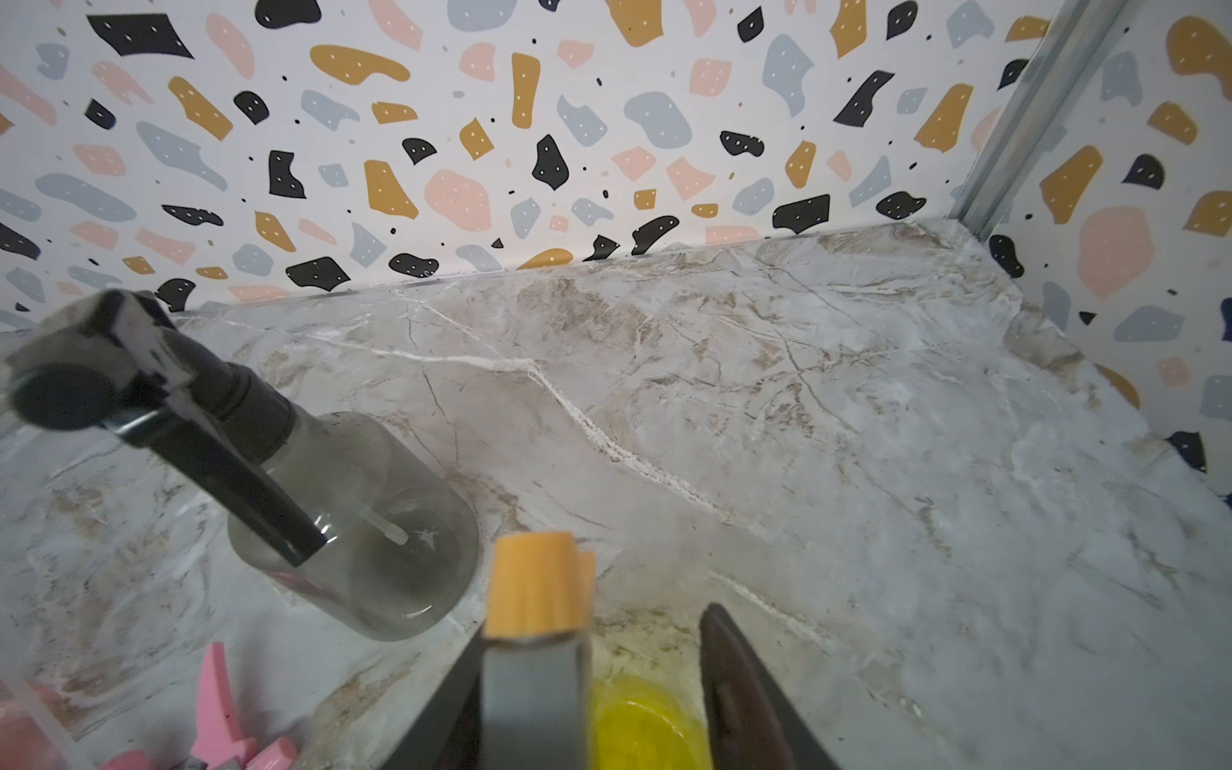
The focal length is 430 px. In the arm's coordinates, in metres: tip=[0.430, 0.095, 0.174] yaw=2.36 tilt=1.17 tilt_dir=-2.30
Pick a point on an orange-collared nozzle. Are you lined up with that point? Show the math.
Orange-collared nozzle: pixel (533, 600)
Where the gripper would land, going straight down: (610, 628)
Offset right in the image ≈ -0.007 m
Offset up in the image ≈ -0.004 m
Image right, in the arm's axes = (cos(yaw), sin(yaw)) = (cos(2.36), sin(2.36)) = (-0.710, 0.704)
Image up, in the arm's axes = (-sin(yaw), cos(yaw)) = (-0.704, -0.710)
Move = offset right × image right + offset up × image up = -0.007 × (-0.710, 0.704) + (-0.004) × (-0.704, -0.710) = (0.008, -0.002) m
New position = tip + move = (0.430, 0.095) + (0.008, -0.002) = (0.438, 0.093) m
Distance to move = √(0.008² + (-0.002)²) = 0.008 m
Lined up (within 0.02 m)? 0.008 < 0.02, so yes
